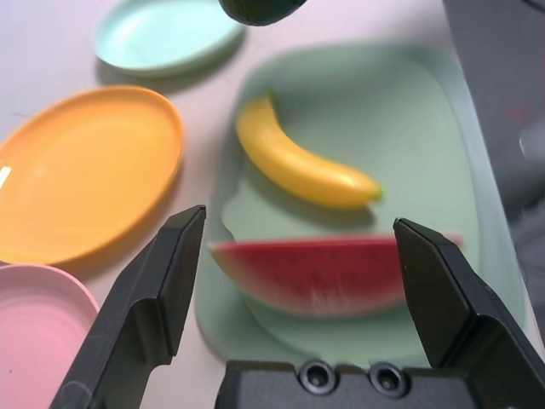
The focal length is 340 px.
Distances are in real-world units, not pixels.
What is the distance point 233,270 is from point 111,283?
0.392 feet

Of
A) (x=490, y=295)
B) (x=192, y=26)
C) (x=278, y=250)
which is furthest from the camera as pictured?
(x=192, y=26)

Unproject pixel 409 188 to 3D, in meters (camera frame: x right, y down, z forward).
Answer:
(0.095, -0.012, 0.233)

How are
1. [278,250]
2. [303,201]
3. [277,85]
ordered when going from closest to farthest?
[278,250] → [303,201] → [277,85]

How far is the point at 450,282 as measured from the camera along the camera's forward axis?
87 mm

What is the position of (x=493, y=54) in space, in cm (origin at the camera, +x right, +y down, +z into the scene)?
(88.4, -60.9, 133.9)

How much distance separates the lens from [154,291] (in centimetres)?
8.0

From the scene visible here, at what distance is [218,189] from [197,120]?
3.42 inches

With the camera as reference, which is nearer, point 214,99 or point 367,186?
point 367,186

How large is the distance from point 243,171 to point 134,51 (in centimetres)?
24.1

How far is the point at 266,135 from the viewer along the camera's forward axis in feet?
0.81

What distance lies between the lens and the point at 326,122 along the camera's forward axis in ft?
0.92

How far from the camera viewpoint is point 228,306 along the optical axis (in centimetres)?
20.9

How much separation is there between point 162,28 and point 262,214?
12.14 inches

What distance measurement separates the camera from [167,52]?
1.247ft

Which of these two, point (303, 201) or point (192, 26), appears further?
point (192, 26)

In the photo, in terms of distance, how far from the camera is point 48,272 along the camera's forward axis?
8.69 inches

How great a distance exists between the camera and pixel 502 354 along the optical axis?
0.242ft

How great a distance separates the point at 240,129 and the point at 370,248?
0.487ft

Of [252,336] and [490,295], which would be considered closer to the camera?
[490,295]

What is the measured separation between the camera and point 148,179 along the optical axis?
279 millimetres

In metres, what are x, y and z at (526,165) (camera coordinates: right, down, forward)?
(0.320, -0.051, 0.422)

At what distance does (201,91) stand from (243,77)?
44 mm
